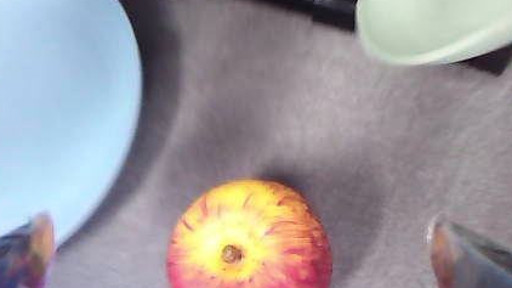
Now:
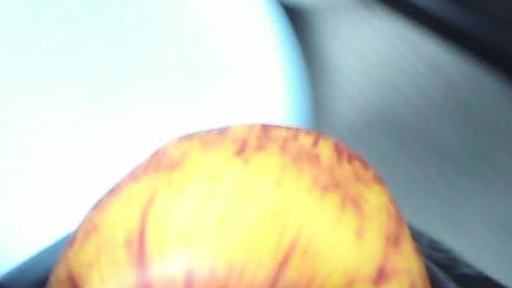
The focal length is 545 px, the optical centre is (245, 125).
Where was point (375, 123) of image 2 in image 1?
[212, 69]
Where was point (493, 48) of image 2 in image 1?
out of view
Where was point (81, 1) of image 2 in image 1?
out of view
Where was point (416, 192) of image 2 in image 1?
[249, 111]
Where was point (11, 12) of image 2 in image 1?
out of view
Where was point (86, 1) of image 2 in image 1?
out of view
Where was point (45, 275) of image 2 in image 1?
on the gripper
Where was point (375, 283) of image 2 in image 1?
moved
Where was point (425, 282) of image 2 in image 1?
on the gripper
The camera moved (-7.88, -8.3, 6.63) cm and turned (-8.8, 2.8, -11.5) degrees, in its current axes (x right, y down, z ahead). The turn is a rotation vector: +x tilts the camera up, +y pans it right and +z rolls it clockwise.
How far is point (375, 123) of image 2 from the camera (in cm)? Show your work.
Match in image 1: (212, 69)
Lens distortion: small
Without the rotation = (212, 69) rotated by (8.8, -2.8, 11.5) degrees = (205, -26)
Disparity in x = 205 − 375 = -170 px
Pixels from centre = 205 − 245 = -40 px
Depth = (focal length × move right − pixels from centre × move ahead) ÷ disparity = (545 × (-7.88) − (-40) × 6.63) ÷ (-170) = (-4294.6 − (-265.2)) ÷ (-170) = -4029.4 ÷ (-170) = 23.7 cm
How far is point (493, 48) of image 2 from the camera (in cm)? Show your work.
Match in image 1: out of view, so can't triangulate
Depth by eye ≈ 22.2 cm
